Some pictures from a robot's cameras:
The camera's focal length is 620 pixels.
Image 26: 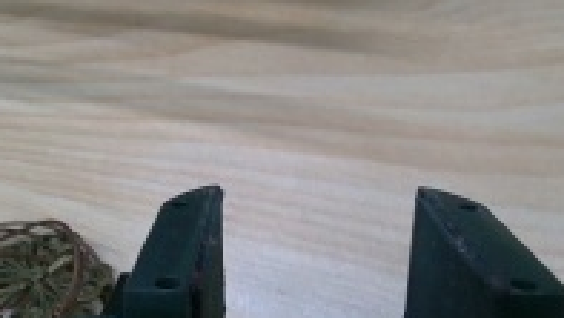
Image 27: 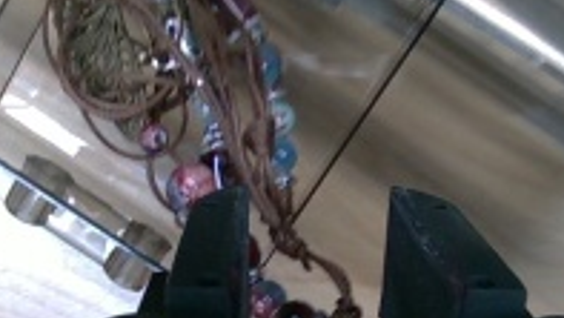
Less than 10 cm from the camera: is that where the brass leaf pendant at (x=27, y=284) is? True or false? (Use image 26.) false
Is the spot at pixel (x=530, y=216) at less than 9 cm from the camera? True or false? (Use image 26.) false
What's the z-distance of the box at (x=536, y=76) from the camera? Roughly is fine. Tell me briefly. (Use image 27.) About 17 cm from the camera.
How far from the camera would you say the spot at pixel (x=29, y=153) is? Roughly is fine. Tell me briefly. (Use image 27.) That's 18 cm.
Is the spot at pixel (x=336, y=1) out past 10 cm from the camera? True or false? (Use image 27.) true
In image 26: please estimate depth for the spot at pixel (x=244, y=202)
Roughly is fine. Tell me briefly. About 16 cm.
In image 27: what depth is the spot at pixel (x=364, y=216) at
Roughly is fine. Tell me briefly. 17 cm.
